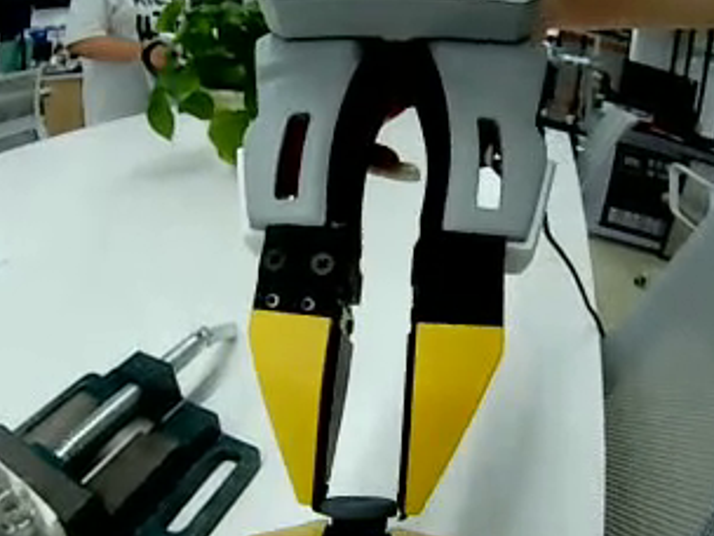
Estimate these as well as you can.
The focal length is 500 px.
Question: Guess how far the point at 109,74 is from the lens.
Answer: Estimated at 133 centimeters.

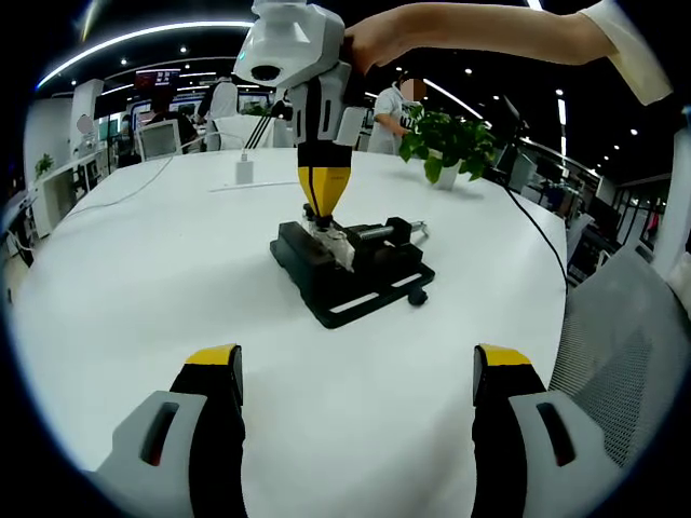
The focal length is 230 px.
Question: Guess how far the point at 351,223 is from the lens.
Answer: Estimated at 35 centimeters.

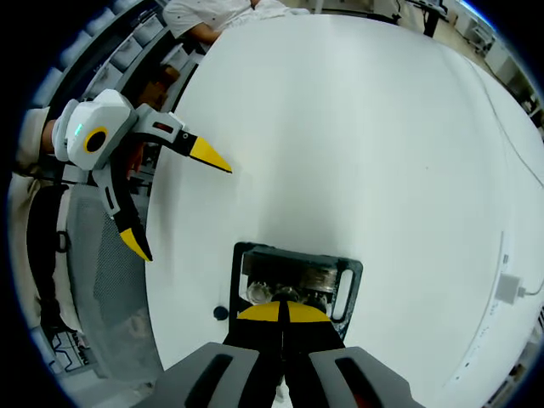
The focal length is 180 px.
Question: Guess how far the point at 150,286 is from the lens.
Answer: Estimated at 23 centimeters.

